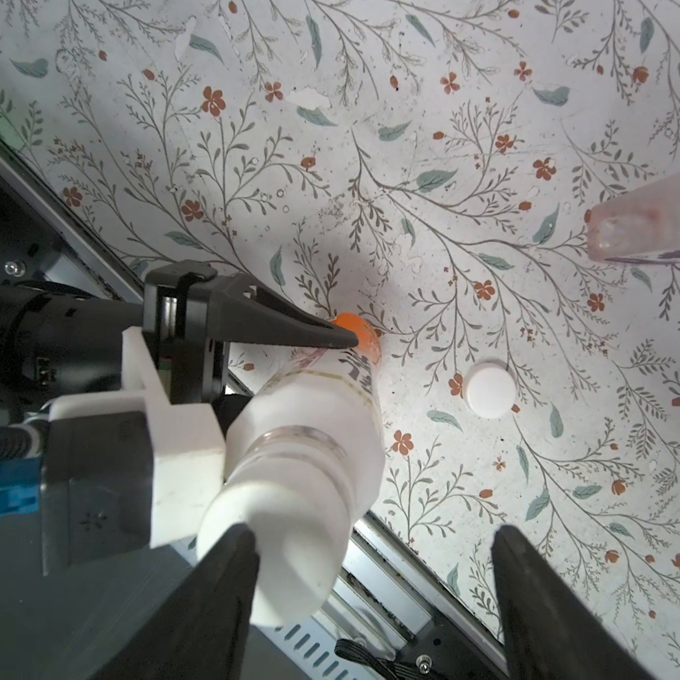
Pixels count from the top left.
Is the closest approach of the TCP's axis to the white cap at pixel <490, 383> within 5 centimetres? Format: JSON Answer: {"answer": false}
Still short of the white cap at pixel <490, 383> after the jaws advance 12 centimetres straight ahead? Format: JSON Answer: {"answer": true}
